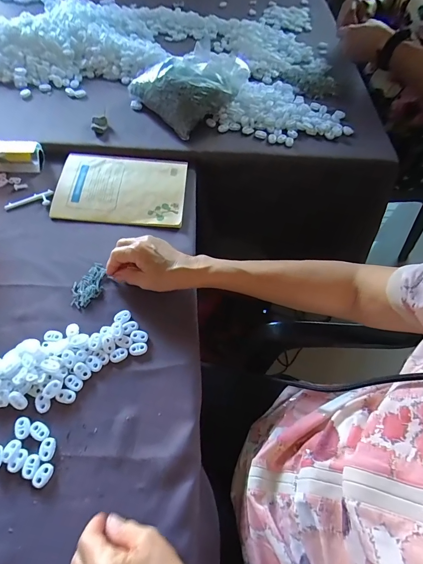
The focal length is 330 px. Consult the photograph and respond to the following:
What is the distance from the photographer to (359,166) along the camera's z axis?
64.8 cm

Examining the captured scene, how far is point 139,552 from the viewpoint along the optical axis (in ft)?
0.866

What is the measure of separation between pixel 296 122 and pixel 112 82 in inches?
16.07

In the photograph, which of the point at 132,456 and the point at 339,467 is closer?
the point at 339,467

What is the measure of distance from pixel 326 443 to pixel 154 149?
21.30 inches

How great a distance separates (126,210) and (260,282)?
0.257 m

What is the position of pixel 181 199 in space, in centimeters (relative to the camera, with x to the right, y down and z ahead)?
(-5.1, -14.1, 55.8)

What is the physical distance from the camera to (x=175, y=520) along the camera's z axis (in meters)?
0.324

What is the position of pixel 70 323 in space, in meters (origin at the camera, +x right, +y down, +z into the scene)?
(-0.187, 0.055, 0.431)

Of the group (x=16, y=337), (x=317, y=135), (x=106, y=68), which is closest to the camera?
(x=16, y=337)

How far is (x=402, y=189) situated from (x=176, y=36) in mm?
724

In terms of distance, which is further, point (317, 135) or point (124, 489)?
point (317, 135)

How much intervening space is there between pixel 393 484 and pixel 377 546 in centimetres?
4.1

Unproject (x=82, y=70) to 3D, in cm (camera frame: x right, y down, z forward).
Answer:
(-28.5, -46.7, 72.8)

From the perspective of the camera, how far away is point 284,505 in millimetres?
322

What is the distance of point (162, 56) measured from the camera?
2.451 ft

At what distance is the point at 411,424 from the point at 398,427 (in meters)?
0.010

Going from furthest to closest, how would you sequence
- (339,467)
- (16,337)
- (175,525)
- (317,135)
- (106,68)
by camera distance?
(106,68)
(317,135)
(16,337)
(175,525)
(339,467)

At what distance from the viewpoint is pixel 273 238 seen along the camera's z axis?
2.954ft

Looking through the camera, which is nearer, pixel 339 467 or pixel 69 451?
pixel 339 467

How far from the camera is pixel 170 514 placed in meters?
0.326

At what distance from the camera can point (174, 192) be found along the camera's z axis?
22.07 inches

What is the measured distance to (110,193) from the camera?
543 millimetres
